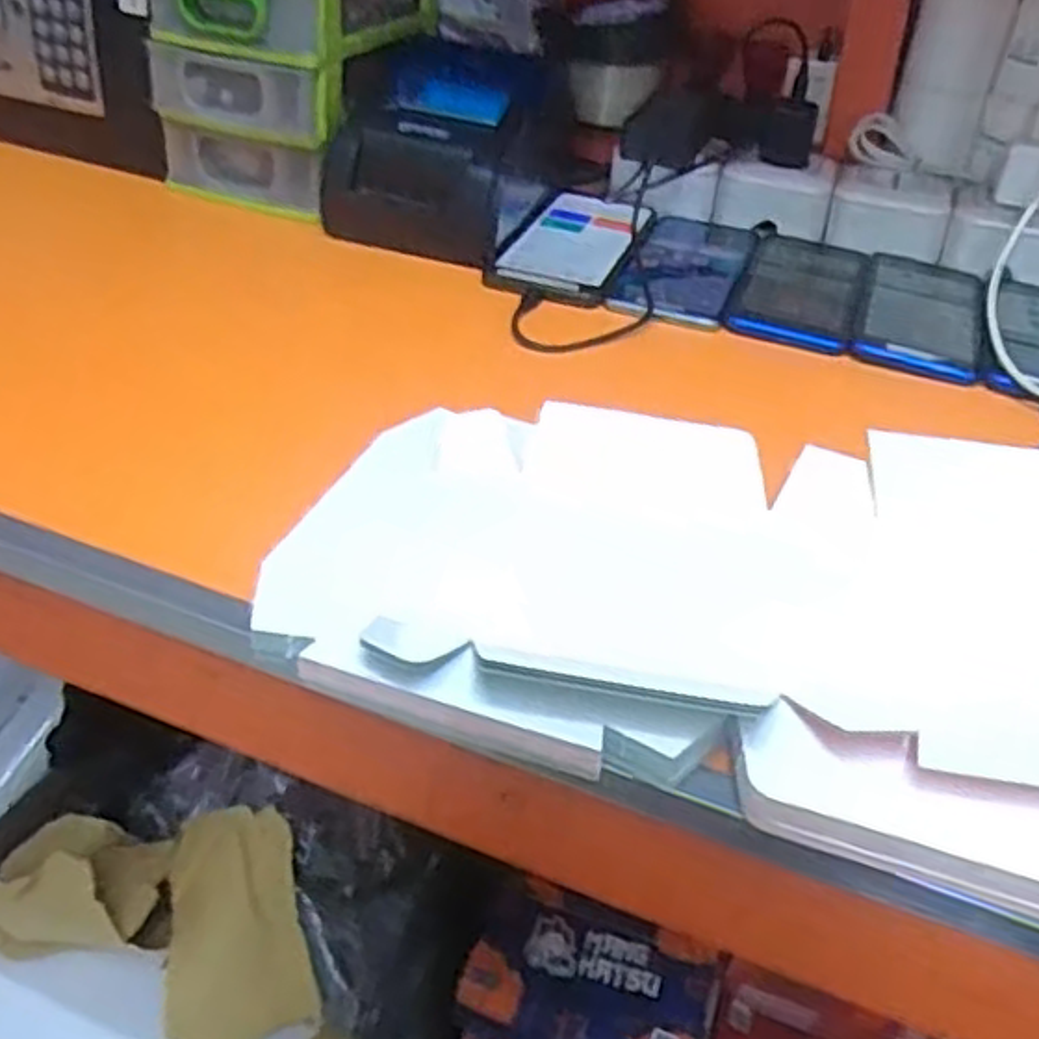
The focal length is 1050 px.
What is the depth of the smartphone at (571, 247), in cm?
72.9
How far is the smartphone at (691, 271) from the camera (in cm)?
71.0
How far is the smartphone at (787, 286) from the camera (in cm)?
69.2
